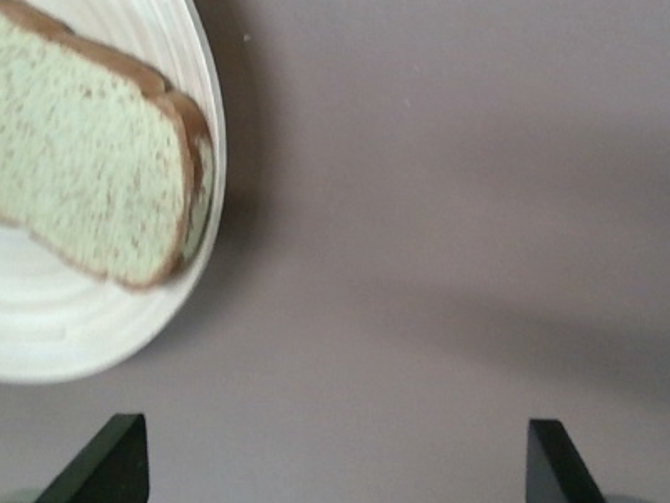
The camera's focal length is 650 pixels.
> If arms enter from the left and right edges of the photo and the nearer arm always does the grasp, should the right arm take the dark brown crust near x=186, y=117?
no
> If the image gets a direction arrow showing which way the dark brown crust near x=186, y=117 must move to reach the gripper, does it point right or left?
right
